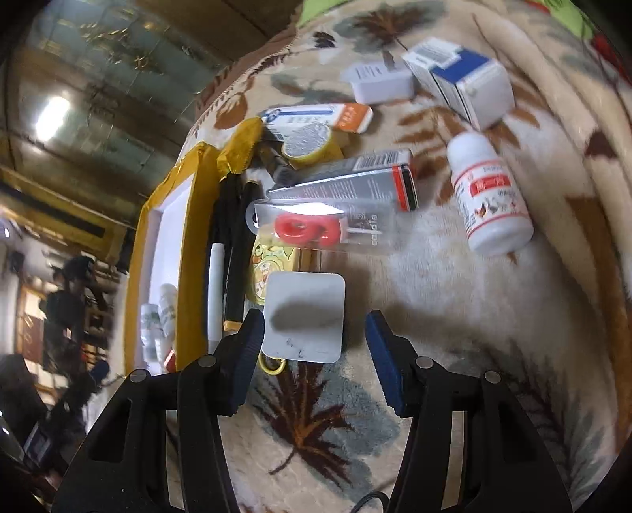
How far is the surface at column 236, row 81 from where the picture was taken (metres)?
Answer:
0.410 metres
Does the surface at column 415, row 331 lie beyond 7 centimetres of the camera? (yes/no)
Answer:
yes
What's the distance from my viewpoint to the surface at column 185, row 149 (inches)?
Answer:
18.3 inches
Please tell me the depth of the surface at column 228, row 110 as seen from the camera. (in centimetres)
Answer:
31.0 centimetres
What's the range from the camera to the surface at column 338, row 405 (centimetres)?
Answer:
12.9 centimetres
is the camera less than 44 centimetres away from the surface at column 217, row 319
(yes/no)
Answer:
yes
